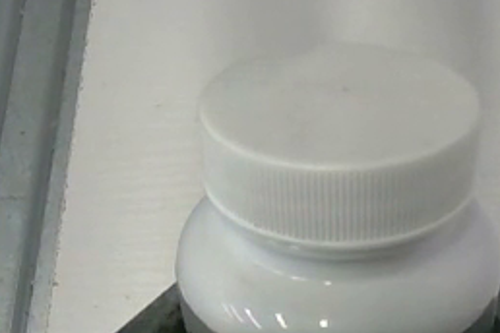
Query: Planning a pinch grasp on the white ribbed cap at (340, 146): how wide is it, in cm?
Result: 3.5 cm
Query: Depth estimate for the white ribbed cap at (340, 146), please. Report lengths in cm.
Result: 9.4 cm
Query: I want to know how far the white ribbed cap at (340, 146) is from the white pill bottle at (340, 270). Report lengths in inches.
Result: 0.6 in
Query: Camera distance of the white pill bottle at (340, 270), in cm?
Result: 9.9 cm
